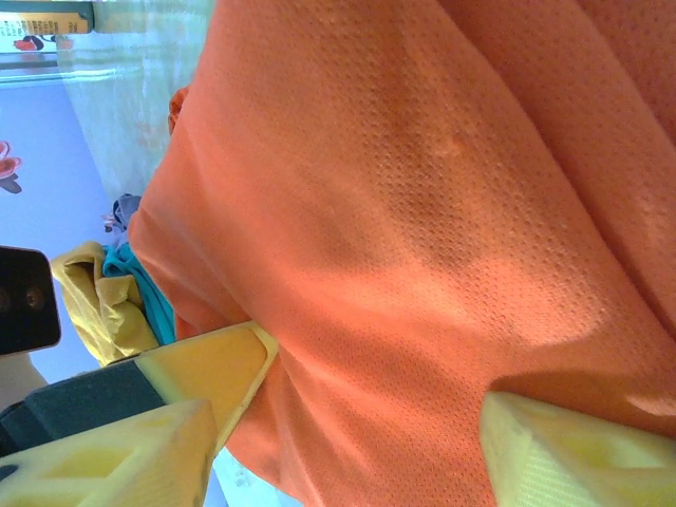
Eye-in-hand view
Give me the direct distance from the point at 163,424 to the point at 375,470. Give it in inches.
Answer: About 2.7 in.
Could you estimate how far the point at 18,70 is from the camera, in inches?
Answer: It's roughly 21.9 in from the lens.
Please tell me the depth of the point at 279,77 as seen from the camera. Give it in inches.
Answer: Looks like 3.5 in.
How much is the distance from the point at 342,31 to the point at 279,77, in inches?
Answer: That's roughly 0.8 in.
Give me the range from the camera to the point at 375,470. Give it in inches.
Answer: That's 4.7 in.
Which object has the greater depth, the point at 476,457 or the point at 342,31?
Answer: The point at 476,457 sits farther back.
Camera-to-point at 163,424 range, in inches?
Answer: 3.1 in, roughly.
